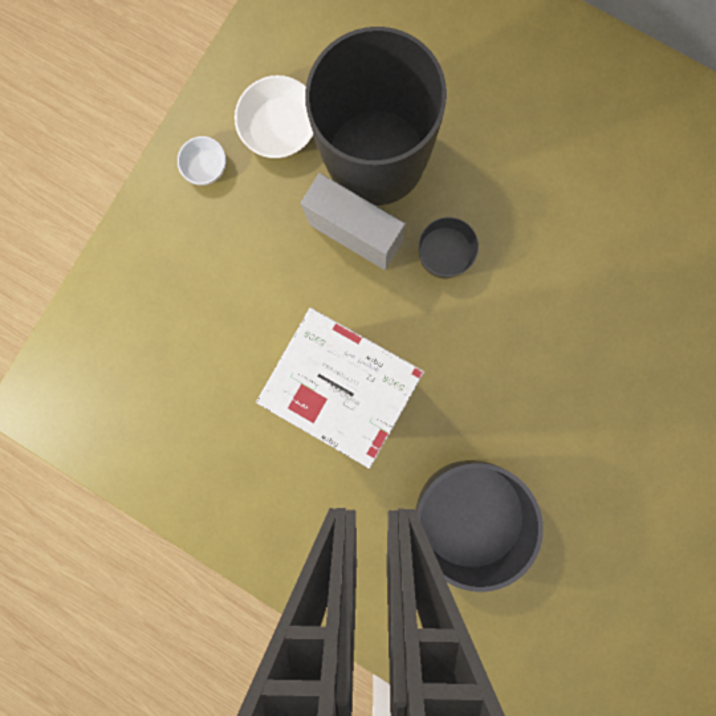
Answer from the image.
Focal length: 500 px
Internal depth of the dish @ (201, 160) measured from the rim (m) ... 0.014
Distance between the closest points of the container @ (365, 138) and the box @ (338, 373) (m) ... 0.154
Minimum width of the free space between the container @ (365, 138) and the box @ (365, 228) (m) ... 0.008
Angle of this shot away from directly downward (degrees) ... 4
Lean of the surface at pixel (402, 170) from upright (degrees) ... 2
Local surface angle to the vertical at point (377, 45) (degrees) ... 1
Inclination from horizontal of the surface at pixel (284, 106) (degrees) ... 0
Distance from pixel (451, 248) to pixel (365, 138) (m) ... 0.173
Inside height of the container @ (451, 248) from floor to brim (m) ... 0.028
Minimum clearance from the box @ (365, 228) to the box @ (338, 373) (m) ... 0.096
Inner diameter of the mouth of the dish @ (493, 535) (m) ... 0.126
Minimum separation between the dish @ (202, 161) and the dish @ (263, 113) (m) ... 0.026
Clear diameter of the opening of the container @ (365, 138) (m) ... 0.129
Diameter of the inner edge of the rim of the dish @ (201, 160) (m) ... 0.055
